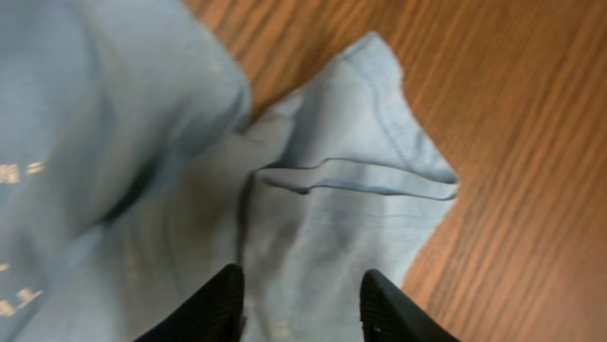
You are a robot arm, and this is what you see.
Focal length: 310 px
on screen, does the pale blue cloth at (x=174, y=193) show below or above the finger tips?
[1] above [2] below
1
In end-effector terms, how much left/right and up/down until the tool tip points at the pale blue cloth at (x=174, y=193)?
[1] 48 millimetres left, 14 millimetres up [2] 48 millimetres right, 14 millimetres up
1
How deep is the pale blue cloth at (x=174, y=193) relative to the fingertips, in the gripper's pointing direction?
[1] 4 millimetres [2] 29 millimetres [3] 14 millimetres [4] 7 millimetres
2
